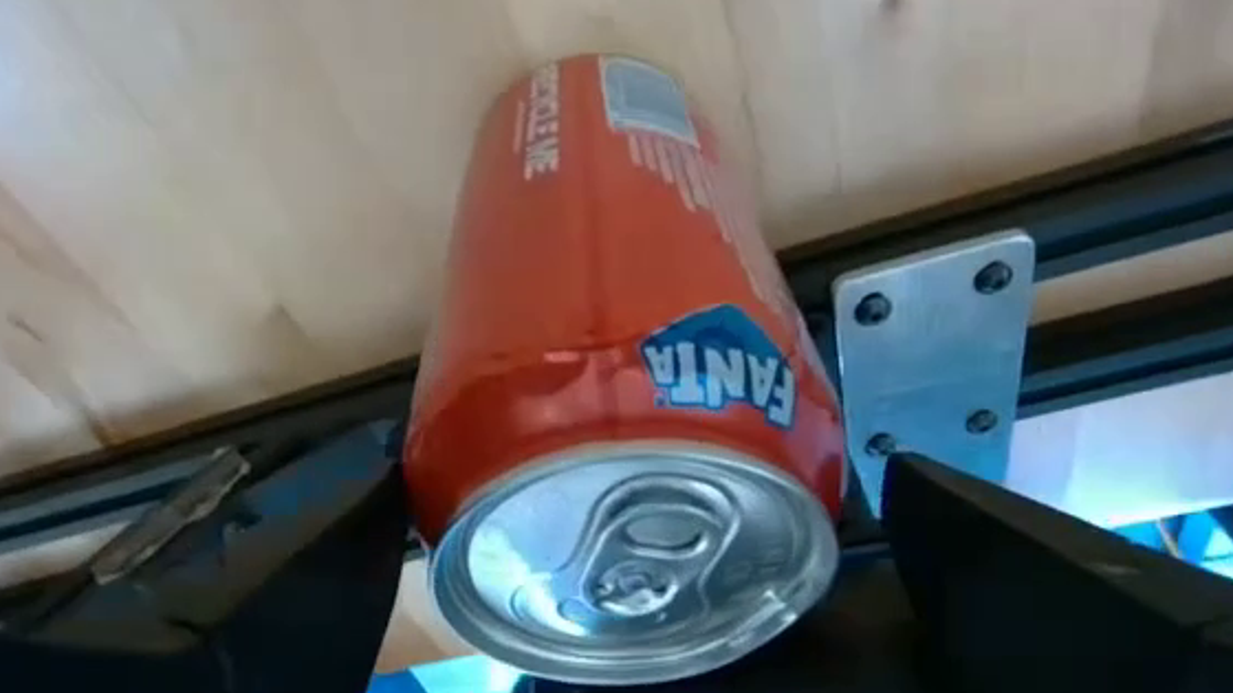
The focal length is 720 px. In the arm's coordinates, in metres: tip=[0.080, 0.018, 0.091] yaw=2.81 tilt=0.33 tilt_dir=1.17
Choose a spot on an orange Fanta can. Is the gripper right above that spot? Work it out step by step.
Orange Fanta can: pixel (624, 405)
Going straight down, the gripper lands at: (627, 195)
Error right in the image ≈ -0.005 m
Error up in the image ≈ 0.028 m (measured parallel to the ground, though from here the point appears below the landing spot)
Image right, in the arm's axes = (cos(yaw), sin(yaw)) = (cos(2.81), sin(2.81)) = (-0.946, 0.326)
Image up, in the arm's axes = (-sin(yaw), cos(yaw)) = (-0.326, -0.946)
Move = error right · image right + error up · image up = -0.005 · (-0.946, 0.326) + 0.028 · (-0.326, -0.946) = (-0.004, -0.028) m
Target = tip + move = (0.080, 0.018) + (-0.004, -0.028) = (0.076, -0.010) m
Length of the move = √((-0.004)² + (-0.028)²) = 0.028 m
Lined up (within 0.02 m)? 0.028 ≥ 0.02, so no
